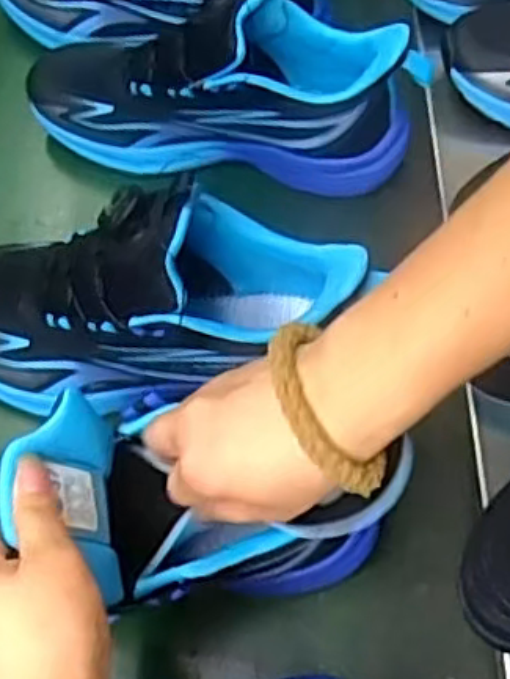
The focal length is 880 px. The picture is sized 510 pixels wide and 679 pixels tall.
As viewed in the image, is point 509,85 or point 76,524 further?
point 509,85

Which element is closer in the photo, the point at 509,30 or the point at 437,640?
the point at 437,640

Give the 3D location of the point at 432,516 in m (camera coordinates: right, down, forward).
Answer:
(0.099, 0.096, 0.496)

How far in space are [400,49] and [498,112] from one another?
0.323ft

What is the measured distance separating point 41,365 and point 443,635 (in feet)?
0.85

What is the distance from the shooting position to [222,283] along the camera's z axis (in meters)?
0.52

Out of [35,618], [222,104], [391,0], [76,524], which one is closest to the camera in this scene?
[35,618]

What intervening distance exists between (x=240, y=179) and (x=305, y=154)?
0.06m

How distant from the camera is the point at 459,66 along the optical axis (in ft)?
1.81

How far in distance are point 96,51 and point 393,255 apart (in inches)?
9.77

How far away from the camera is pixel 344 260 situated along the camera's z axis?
0.44 m

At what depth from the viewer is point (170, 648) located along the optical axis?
0.47m

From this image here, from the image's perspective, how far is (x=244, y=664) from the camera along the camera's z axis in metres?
0.47

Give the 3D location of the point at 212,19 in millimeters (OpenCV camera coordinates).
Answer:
(-24, -183, 488)

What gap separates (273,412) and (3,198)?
0.33 metres

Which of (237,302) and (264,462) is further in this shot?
(237,302)

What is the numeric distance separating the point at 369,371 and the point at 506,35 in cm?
32.2

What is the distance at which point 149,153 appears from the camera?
0.58m

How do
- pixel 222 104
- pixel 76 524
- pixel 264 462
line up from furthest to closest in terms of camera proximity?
pixel 222 104
pixel 76 524
pixel 264 462

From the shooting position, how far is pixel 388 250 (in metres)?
0.60

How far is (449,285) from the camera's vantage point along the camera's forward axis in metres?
0.30

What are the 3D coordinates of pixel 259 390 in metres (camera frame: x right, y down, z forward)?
(0.002, 0.019, 0.345)

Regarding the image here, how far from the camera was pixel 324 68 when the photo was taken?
22.16 inches
